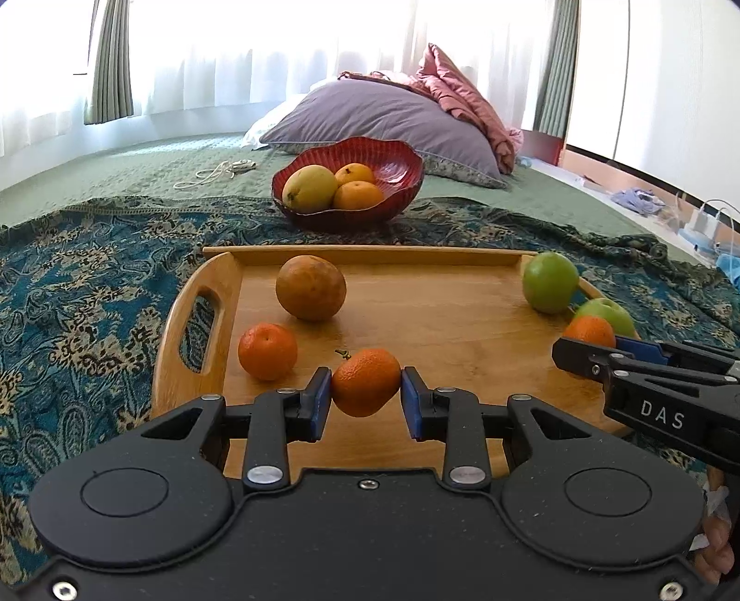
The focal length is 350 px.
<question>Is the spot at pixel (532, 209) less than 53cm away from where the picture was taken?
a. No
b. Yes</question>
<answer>a. No</answer>
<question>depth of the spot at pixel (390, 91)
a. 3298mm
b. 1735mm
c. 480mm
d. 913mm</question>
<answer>d. 913mm</answer>
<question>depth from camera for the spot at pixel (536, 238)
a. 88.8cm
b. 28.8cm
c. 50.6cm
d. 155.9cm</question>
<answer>c. 50.6cm</answer>
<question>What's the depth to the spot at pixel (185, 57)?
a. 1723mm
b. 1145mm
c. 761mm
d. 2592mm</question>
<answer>b. 1145mm</answer>
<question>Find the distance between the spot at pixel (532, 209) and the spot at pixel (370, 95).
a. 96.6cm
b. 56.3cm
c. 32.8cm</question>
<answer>b. 56.3cm</answer>
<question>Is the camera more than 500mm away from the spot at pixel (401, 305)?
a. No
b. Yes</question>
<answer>a. No</answer>
